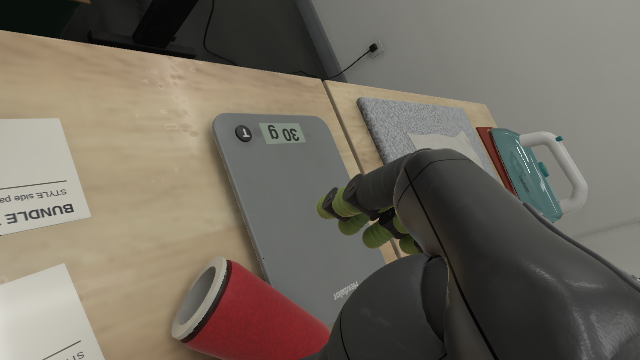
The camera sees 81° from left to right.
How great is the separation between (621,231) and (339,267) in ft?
5.044

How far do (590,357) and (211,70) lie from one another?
0.392m

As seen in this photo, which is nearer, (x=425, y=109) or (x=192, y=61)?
(x=192, y=61)

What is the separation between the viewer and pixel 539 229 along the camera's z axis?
0.089 metres

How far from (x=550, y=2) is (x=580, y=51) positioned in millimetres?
244

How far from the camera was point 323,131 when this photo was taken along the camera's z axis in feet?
1.494

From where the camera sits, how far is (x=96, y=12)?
1.347 meters

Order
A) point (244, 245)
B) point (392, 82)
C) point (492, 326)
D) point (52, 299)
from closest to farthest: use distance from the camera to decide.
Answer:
point (492, 326), point (52, 299), point (244, 245), point (392, 82)

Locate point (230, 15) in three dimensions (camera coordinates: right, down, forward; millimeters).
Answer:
(-451, -829, 1881)

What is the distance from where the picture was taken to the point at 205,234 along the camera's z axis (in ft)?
1.014

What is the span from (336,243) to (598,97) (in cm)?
160.8

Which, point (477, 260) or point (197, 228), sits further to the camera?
point (197, 228)

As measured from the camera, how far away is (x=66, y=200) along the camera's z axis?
247 millimetres

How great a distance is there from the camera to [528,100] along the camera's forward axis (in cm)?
165.2

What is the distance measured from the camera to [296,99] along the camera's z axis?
474mm

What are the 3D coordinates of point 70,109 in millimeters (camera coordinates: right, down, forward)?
(-183, -52, 274)

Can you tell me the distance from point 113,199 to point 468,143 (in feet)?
2.428

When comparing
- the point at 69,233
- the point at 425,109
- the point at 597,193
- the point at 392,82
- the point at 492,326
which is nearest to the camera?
the point at 492,326

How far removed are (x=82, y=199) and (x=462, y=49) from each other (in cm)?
188.2

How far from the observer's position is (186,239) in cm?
29.6

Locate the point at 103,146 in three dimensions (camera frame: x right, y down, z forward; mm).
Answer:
(-162, -25, 280)

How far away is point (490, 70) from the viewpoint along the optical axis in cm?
173.6
